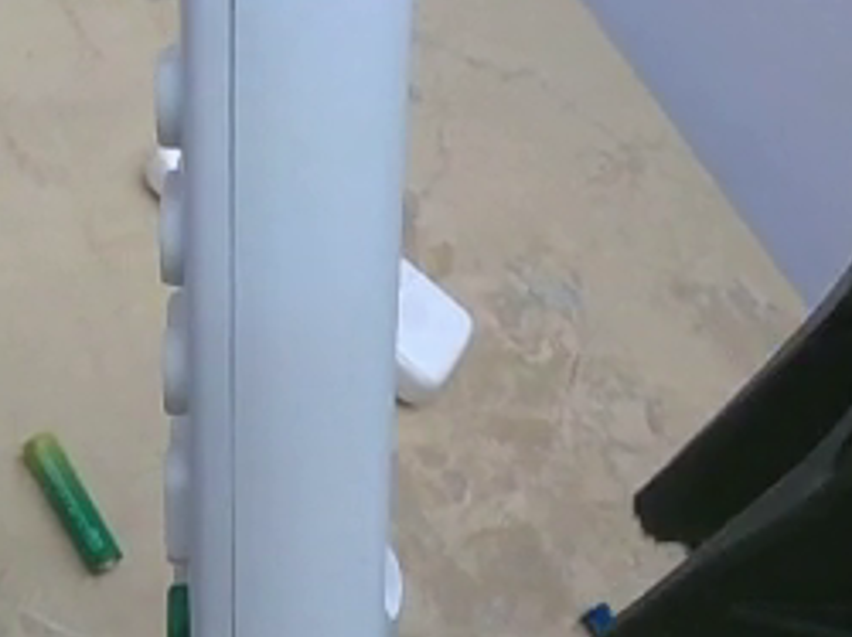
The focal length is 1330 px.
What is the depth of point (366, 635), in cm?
11.9
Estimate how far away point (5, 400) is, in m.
0.394
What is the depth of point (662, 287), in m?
0.658
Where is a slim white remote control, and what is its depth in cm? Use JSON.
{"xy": [284, 298], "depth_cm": 10.3}
